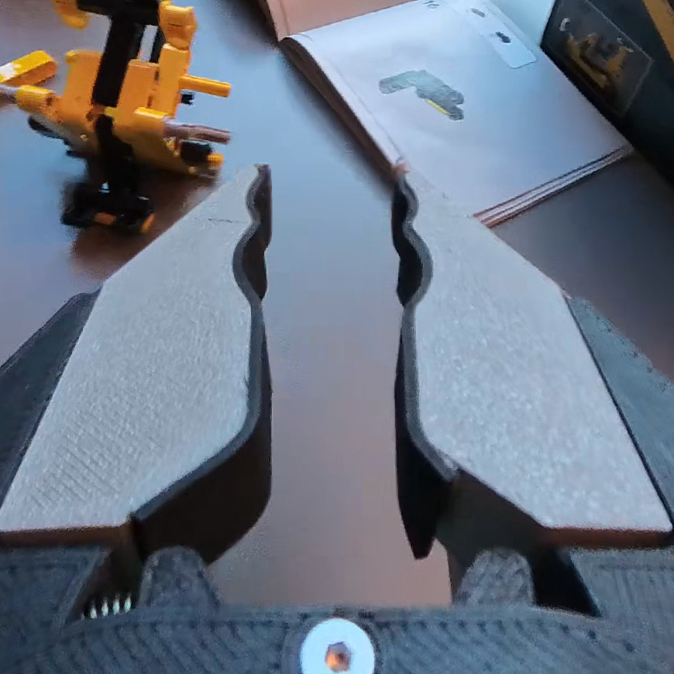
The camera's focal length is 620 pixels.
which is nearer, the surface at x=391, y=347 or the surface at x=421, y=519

The surface at x=421, y=519.

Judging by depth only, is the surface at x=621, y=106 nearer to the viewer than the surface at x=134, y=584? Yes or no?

No.

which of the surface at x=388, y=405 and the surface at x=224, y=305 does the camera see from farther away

The surface at x=388, y=405.

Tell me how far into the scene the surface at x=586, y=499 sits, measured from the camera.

7.0 centimetres.

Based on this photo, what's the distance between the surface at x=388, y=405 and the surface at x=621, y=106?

16.4 centimetres.

